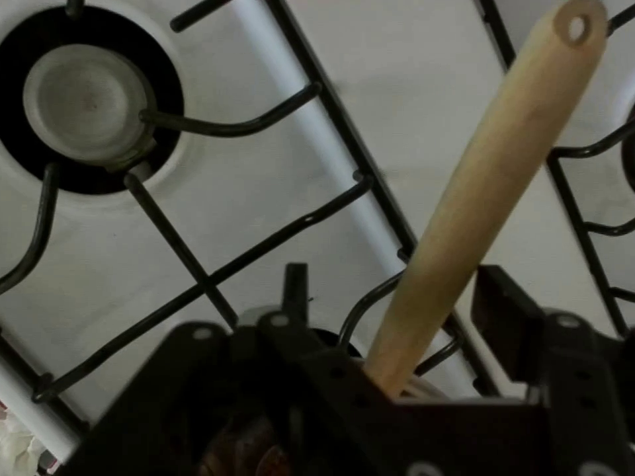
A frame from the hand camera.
Operator: How distant is the point at 328,314 from the wooden utensil at 483,192 (centimetres)?
Robot: About 19.7 centimeters
Operator: How distant is the point at 70,153 from the point at 38,379 (centimetres)?
Robot: About 12.9 centimeters
Operator: How distant is the point at 122,408 from the point at 561,383 (centimetres)?
Robot: About 8.3 centimeters
Operator: How distant is the point at 220,44 from the point at 213,310 (centimetres)?
Robot: About 15.7 centimeters
Operator: Does the camera see the wooden utensil at 483,192 at a greater distance than the point at 220,44? Yes or no?
Robot: No
